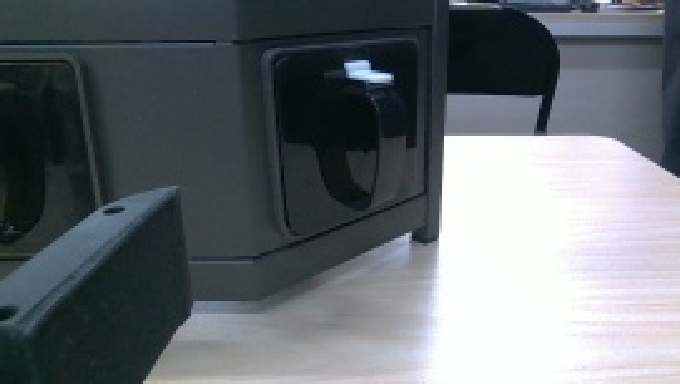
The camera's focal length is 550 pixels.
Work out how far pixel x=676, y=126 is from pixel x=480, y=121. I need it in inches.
Approx. 18.3 inches
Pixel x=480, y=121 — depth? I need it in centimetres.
Approx. 127.2 centimetres
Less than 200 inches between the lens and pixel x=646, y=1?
Yes
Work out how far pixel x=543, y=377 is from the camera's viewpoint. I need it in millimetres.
Approx. 193 millimetres
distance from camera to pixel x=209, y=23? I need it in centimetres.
Approx. 21.6 centimetres
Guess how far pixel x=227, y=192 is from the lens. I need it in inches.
Approx. 9.3 inches
